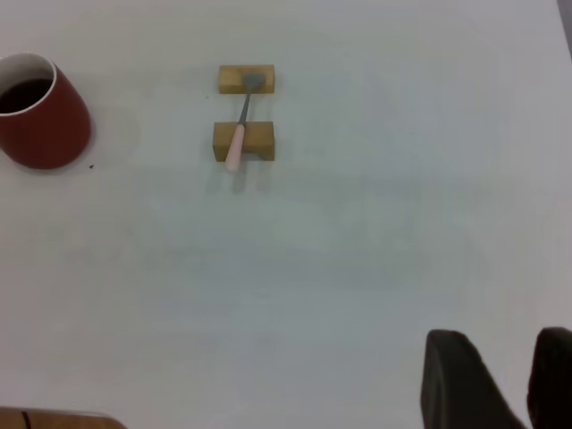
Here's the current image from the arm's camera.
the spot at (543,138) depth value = 57.0 centimeters
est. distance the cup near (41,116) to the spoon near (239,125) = 18.2 centimeters
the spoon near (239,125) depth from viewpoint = 54.7 centimeters
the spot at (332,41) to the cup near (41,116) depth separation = 13.8 centimeters
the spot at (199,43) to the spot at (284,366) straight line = 38.5 centimeters
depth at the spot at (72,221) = 53.0 centimeters
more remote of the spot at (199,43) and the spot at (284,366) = the spot at (199,43)
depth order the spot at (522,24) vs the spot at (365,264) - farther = the spot at (522,24)
